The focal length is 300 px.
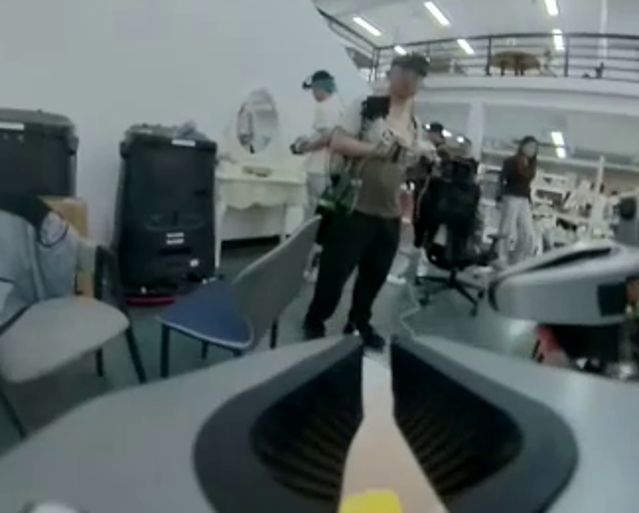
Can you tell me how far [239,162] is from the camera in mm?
2639

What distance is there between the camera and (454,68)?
498.9 centimetres

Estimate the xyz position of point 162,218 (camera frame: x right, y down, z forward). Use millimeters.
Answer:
(-930, -197, 1686)

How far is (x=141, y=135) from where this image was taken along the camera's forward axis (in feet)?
4.88

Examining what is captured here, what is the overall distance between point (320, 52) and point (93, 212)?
2.77 m

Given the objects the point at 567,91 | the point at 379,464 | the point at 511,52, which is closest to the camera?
the point at 379,464

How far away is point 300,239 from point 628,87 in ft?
15.52

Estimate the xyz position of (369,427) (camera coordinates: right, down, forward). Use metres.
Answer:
(0.068, 0.261, 0.431)

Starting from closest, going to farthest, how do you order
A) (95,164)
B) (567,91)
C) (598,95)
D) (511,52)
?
(95,164) → (598,95) → (567,91) → (511,52)

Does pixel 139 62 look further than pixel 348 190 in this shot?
Yes

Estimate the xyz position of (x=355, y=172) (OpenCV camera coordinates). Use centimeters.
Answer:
(17.2, -40.4, 138.0)

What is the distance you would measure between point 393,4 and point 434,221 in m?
7.64

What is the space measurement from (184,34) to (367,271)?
7.668 ft

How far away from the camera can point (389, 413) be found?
457 mm

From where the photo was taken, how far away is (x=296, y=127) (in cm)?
304.7

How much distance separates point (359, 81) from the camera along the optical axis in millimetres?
3468

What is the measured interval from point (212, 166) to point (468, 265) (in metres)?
1.97

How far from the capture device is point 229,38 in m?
2.18

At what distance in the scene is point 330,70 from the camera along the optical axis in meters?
3.05

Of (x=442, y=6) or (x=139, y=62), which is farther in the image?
(x=442, y=6)

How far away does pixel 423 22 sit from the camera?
6490 mm

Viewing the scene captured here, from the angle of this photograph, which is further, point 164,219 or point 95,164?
point 95,164

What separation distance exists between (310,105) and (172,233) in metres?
2.18
